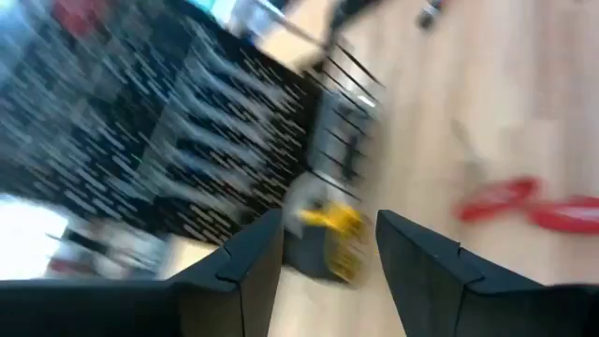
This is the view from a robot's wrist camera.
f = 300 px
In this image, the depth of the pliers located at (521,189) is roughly 11 in.
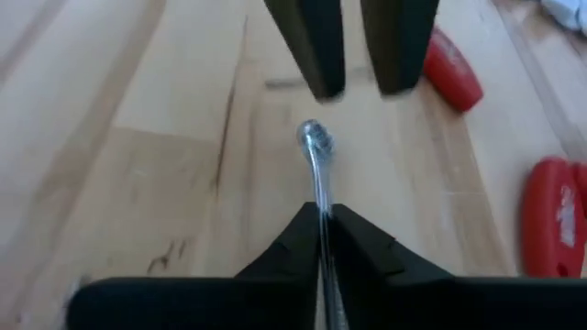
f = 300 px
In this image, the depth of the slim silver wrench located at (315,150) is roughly 5 in.
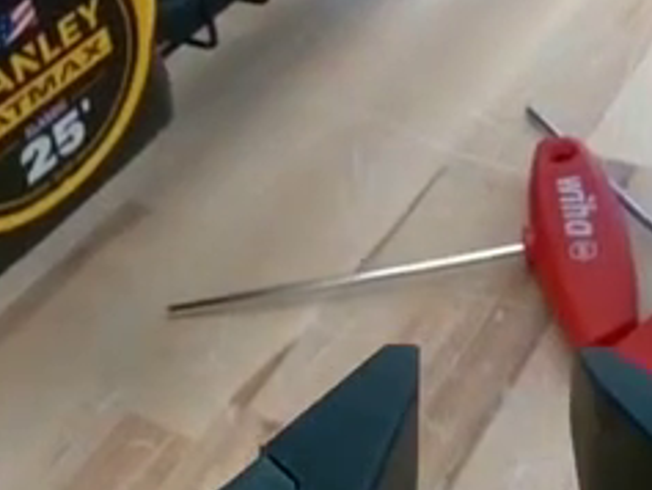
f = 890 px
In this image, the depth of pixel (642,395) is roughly 3 in.
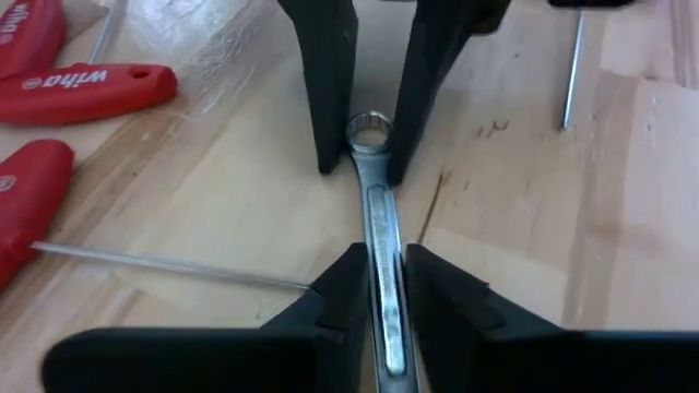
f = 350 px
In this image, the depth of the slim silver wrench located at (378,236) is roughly 5 in.
